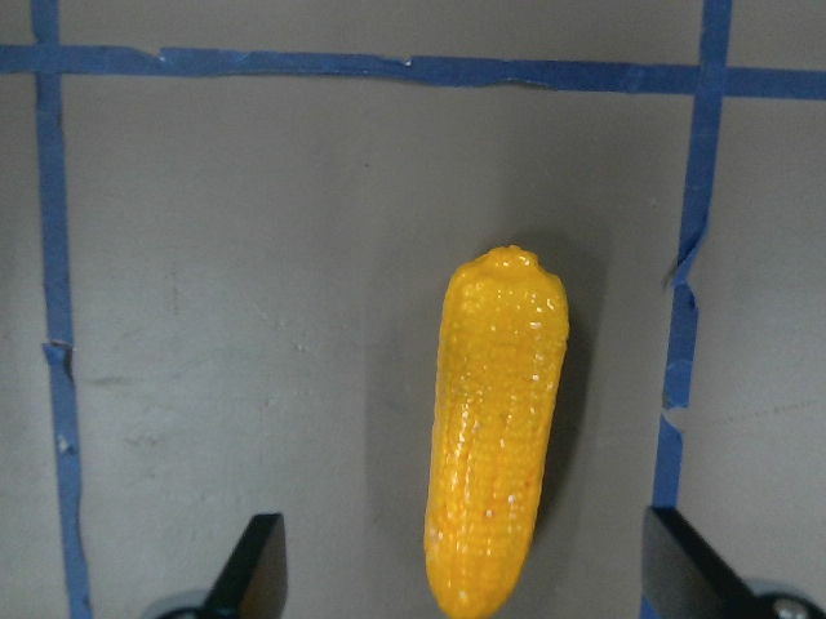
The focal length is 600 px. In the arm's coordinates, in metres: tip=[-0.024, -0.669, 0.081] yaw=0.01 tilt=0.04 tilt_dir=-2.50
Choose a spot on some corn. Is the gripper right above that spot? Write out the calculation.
Corn: pixel (503, 335)
Going straight down, the gripper lands at: (456, 476)
Error right in the picture ≈ 0.015 m
Error up in the picture ≈ 0.047 m
Picture right, in the arm's axes = (cos(yaw), sin(yaw)) = (cos(0.01), sin(0.01)) = (1.000, 0.010)
Picture up, in the arm's axes = (-sin(yaw), cos(yaw)) = (-0.010, 1.000)
Move = error right × picture right + error up × picture up = 0.015 × (1.000, 0.010) + 0.047 × (-0.010, 1.000) = (0.015, 0.047) m
Target = tip + move = (-0.024, -0.669) + (0.015, 0.047) = (-0.009, -0.622) m
Length of the move = √(0.015² + 0.047²) = 0.049 m
Lined up (within 0.02 m)? 0.049 ≥ 0.02, so no
